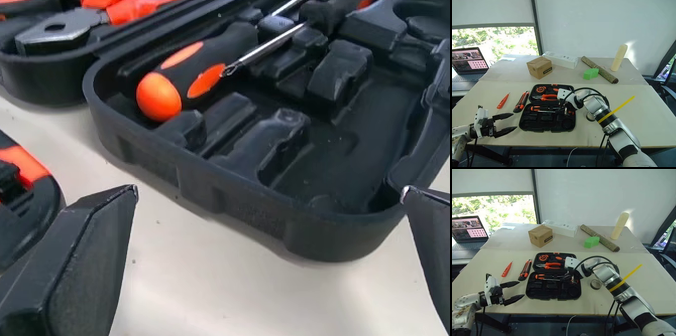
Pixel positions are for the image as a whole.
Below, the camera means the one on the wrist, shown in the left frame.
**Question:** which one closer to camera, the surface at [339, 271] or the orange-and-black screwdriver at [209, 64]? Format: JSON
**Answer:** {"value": "surface at [339, 271]"}

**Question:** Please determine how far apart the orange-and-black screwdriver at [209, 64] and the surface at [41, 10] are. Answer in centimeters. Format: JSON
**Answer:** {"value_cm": 10.5}

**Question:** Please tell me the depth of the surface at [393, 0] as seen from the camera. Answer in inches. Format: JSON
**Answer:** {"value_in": 10.4}

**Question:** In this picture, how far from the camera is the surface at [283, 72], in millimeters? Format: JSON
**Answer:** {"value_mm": 202}

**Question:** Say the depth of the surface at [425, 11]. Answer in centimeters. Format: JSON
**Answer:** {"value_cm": 26.8}

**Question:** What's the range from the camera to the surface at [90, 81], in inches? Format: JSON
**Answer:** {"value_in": 6.3}

